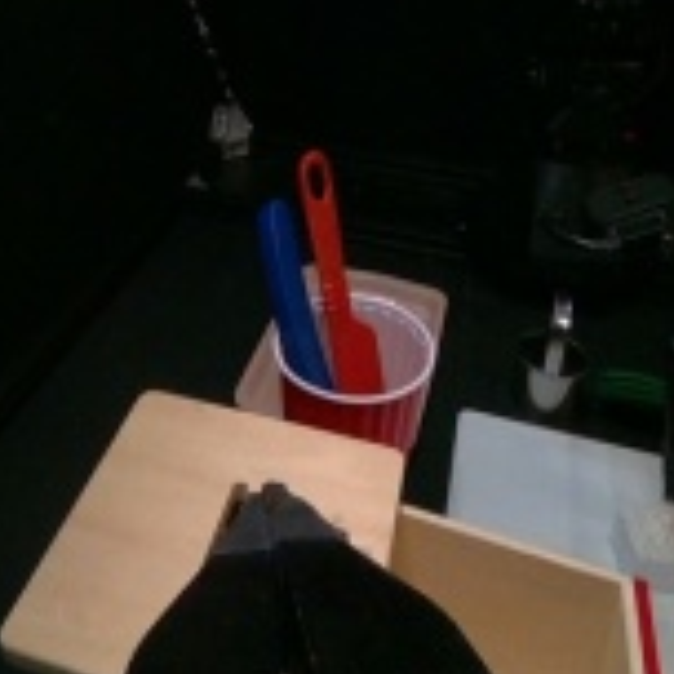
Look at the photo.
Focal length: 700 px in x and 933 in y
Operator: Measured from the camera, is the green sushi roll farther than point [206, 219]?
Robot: green sushi roll not found
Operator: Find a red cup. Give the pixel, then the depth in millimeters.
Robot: [352, 419], 410 mm
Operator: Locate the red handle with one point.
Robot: [325, 241]
